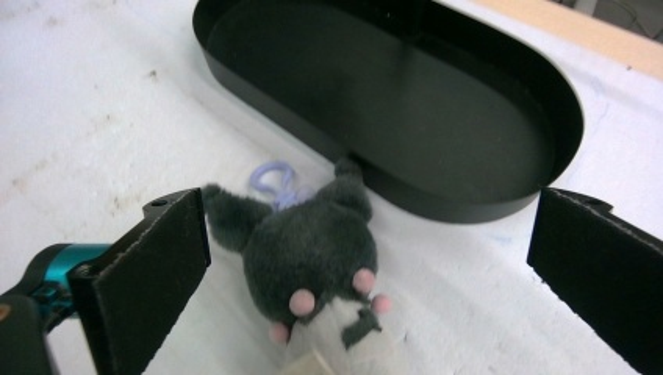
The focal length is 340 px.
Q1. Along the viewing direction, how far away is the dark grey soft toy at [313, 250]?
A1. Roughly 14.5 centimetres.

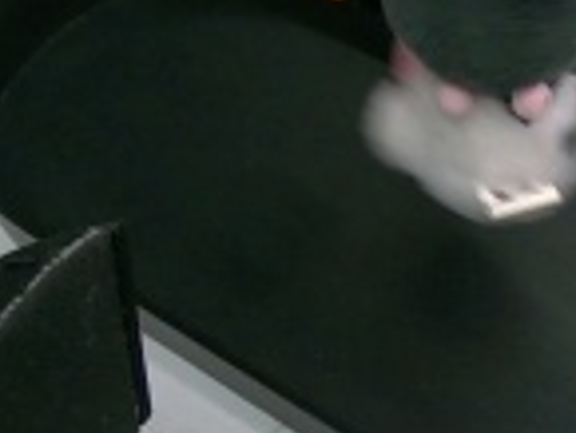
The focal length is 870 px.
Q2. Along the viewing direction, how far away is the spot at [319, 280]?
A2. Roughly 27.7 centimetres.

